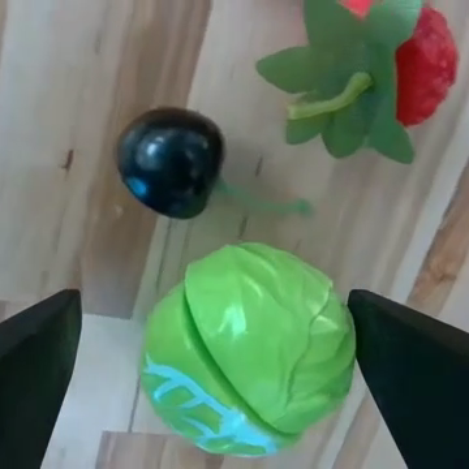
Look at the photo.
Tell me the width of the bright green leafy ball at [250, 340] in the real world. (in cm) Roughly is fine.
About 4 centimetres across.
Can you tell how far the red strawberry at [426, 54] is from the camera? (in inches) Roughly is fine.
The red strawberry at [426, 54] sits about 3 inches away.
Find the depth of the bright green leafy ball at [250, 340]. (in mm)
85 millimetres from the camera.
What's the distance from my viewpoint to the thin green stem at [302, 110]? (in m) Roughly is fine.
That's 0.08 metres.
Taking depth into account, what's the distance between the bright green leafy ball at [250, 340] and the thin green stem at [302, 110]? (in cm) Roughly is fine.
Around 5 centimetres, point to point.
